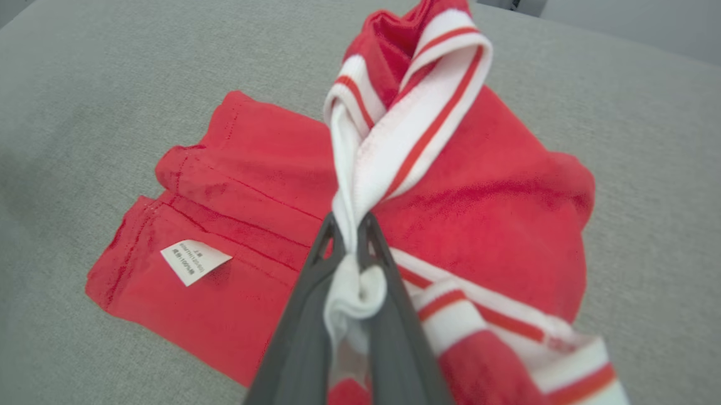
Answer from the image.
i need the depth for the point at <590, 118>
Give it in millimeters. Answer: 230
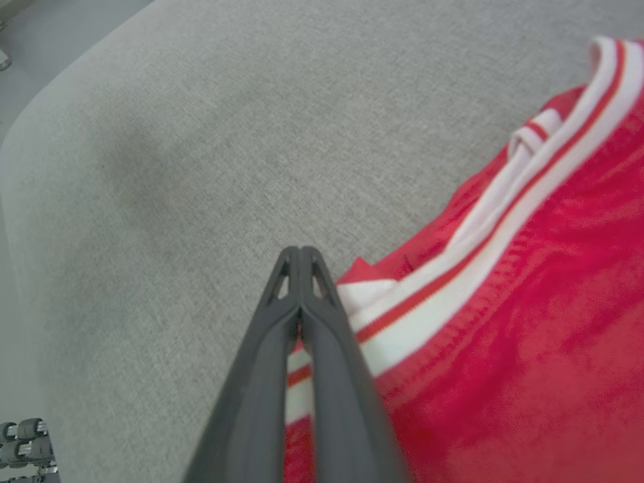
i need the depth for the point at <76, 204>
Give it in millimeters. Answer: 198
